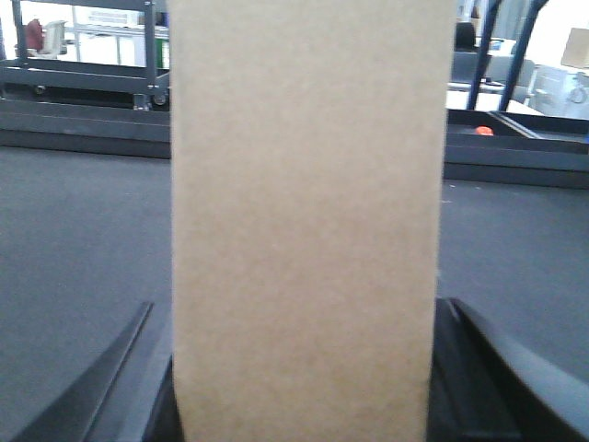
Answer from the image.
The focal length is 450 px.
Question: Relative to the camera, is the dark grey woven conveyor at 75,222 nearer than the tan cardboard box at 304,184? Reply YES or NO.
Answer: NO

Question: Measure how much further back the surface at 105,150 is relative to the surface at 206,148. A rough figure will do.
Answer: 0.96m

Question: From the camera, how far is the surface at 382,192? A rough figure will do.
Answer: 0.09m

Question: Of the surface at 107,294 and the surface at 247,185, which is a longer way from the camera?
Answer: the surface at 107,294

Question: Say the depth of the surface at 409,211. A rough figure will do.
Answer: 0.09m

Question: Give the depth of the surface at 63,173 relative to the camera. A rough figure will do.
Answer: 0.91m

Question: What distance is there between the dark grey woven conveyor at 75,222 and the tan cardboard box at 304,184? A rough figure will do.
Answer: 0.74m

